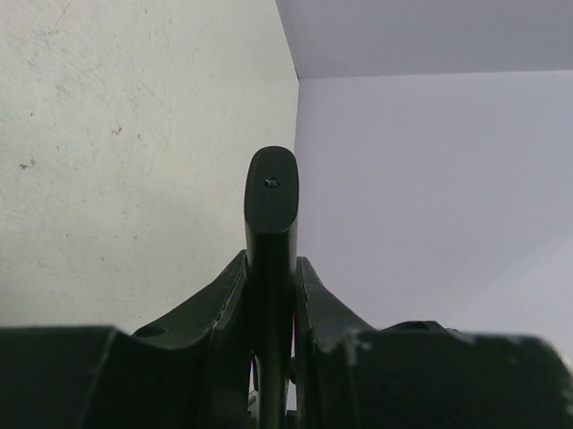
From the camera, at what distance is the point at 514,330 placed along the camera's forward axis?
769mm

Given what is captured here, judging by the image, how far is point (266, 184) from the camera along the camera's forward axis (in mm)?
99

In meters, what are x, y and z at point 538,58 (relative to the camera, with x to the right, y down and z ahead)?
(0.575, -0.355, 0.841)

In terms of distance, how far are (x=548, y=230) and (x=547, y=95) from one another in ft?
1.062

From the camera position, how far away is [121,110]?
270mm

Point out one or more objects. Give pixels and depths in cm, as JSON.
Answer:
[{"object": "slim black remote control", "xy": [270, 202], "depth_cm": 9.4}]

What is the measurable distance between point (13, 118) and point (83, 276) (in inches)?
4.02

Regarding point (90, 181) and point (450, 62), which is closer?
point (90, 181)

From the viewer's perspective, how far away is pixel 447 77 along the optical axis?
0.925m

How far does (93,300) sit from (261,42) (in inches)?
20.45

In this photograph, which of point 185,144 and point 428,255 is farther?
point 428,255

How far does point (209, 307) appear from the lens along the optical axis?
0.090 m

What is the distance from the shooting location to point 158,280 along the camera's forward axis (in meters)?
0.324

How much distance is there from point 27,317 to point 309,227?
729 mm

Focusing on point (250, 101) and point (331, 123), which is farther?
point (331, 123)

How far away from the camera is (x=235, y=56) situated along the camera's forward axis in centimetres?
49.7

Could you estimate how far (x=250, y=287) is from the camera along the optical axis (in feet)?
0.346

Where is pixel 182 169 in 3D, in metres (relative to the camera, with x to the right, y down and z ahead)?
(-0.101, -0.044, 0.362)
